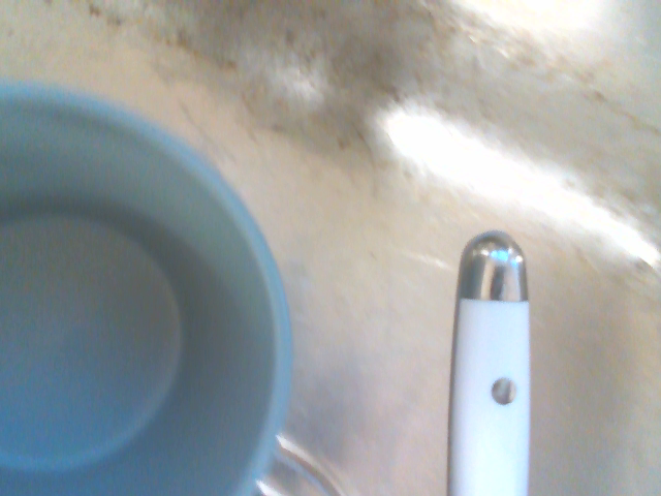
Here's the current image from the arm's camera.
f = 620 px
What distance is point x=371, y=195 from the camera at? 8.4 inches.
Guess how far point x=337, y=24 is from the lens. 8.5 inches.
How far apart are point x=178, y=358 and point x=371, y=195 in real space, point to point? 3.2 inches.
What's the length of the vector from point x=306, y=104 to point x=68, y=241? 3.4 inches.
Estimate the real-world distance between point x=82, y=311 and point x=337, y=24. 4.9 inches.
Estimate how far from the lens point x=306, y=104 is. 8.2 inches.
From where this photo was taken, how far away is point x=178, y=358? 7.4 inches.
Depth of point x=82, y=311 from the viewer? 7.2 inches.
